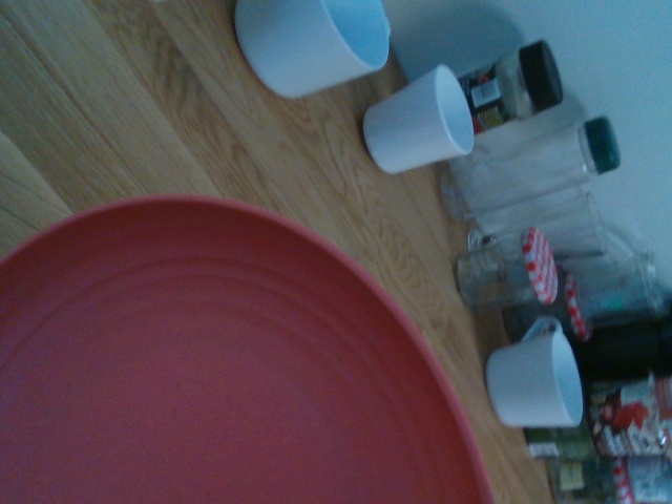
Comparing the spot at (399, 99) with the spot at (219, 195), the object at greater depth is the spot at (399, 99).
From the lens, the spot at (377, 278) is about 59.3cm away.
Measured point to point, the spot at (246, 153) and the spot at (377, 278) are 18.7cm apart.
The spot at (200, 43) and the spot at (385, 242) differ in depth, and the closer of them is the spot at (200, 43).
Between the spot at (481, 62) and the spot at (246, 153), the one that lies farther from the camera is the spot at (481, 62).
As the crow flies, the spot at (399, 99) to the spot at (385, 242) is 14.0cm.
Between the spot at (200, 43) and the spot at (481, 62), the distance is 42.7cm.
